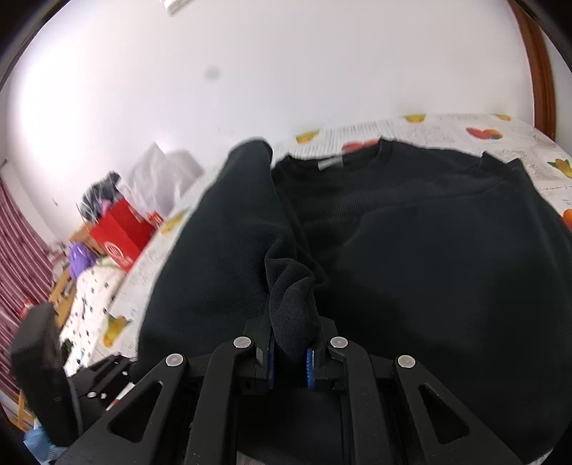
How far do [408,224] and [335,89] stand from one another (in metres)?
0.395

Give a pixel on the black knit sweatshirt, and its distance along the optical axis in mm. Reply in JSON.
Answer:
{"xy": [411, 250], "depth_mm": 149}

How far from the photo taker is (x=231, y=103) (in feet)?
1.499

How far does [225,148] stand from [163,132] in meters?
0.226

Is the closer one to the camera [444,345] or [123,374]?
[444,345]

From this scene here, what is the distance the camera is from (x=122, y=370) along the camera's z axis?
0.402 feet

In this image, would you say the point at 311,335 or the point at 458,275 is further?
the point at 458,275

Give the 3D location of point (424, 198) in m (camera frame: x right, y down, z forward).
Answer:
(0.124, -0.039, 0.173)

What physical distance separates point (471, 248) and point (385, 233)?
0.244 feet

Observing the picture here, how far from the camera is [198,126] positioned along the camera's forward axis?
0.513 m

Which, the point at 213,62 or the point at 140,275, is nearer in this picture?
the point at 140,275

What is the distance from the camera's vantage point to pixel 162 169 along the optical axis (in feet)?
1.763

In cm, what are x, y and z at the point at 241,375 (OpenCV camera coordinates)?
(-1.7, 4.6, 6.4)

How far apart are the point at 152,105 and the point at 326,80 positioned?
504mm

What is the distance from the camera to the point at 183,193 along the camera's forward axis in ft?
1.937

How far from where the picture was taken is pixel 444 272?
127 millimetres

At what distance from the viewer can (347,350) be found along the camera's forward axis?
2.86 inches

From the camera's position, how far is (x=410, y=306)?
0.406 ft
